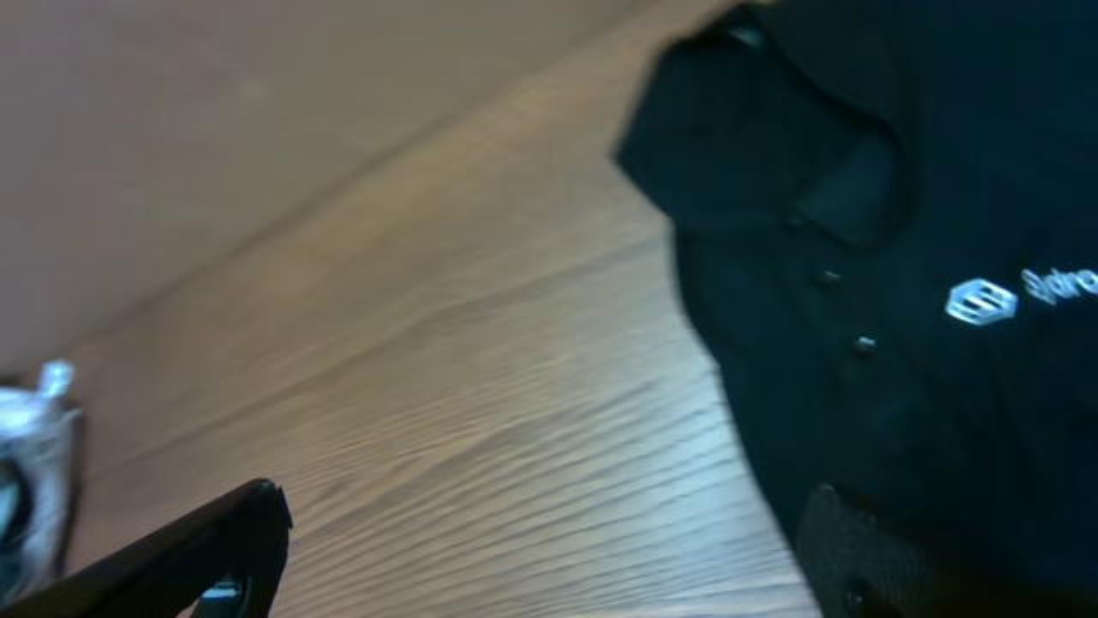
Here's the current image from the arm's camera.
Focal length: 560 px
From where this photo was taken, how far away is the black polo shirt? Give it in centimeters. 28.7
